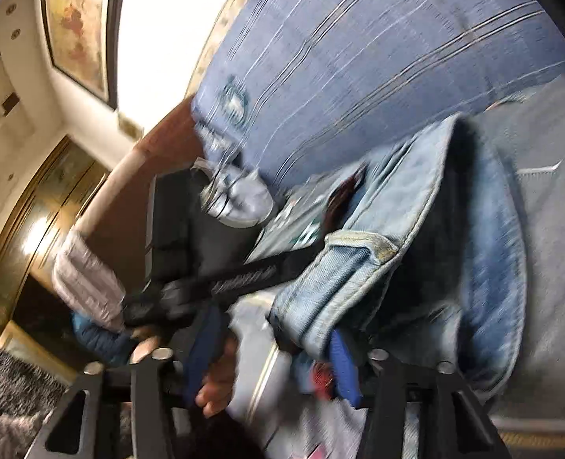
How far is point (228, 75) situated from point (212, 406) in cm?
65.1

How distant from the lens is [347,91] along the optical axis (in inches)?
14.18

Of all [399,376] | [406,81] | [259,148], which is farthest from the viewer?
[259,148]

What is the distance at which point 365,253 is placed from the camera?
0.10 m

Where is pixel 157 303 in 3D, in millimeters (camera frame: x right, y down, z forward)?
(-74, 43, 126)

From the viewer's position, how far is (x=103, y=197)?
653 mm

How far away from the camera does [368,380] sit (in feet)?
0.21

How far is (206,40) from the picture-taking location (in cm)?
66.6

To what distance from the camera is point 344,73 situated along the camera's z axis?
1.117 feet

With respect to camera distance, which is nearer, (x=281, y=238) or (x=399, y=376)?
(x=399, y=376)

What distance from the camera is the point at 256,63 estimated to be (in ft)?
1.44

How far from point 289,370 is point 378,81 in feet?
1.39

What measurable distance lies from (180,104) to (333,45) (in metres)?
0.76

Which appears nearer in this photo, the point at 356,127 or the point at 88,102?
the point at 356,127

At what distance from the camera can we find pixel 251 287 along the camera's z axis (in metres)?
0.13

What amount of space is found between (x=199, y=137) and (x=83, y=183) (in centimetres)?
212.3

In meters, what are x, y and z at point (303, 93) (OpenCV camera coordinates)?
(0.045, -0.265, 0.419)

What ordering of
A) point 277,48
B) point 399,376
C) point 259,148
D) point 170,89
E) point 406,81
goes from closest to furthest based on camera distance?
point 399,376 → point 406,81 → point 277,48 → point 259,148 → point 170,89

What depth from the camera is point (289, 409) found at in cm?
19.5

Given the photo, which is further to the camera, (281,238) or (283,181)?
(283,181)

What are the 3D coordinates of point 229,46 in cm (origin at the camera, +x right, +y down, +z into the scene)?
(-12.0, -44.8, 45.5)

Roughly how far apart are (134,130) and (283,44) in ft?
5.08

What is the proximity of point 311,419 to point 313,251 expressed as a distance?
15.9 centimetres
